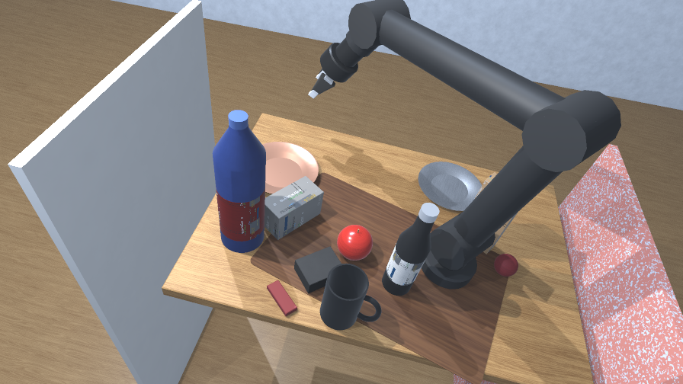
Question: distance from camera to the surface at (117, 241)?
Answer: About 88.8 cm

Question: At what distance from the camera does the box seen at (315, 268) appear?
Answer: About 82.0 cm

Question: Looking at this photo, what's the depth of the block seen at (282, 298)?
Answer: About 79.1 cm

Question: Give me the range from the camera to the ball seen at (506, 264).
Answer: About 88.1 cm

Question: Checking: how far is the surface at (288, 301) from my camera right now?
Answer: About 78.8 cm

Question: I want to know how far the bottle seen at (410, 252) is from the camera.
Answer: About 74.1 cm

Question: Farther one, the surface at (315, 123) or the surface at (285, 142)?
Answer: The surface at (315, 123)

